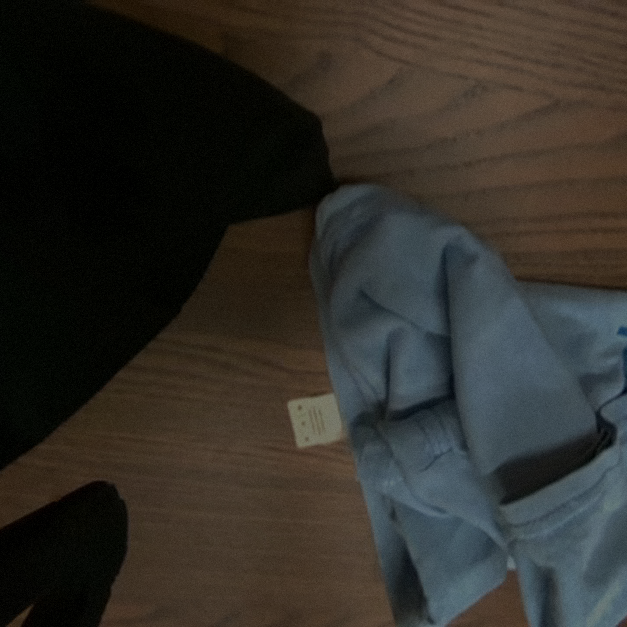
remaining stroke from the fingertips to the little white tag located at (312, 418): 15 cm
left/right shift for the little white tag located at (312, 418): left by 4 cm
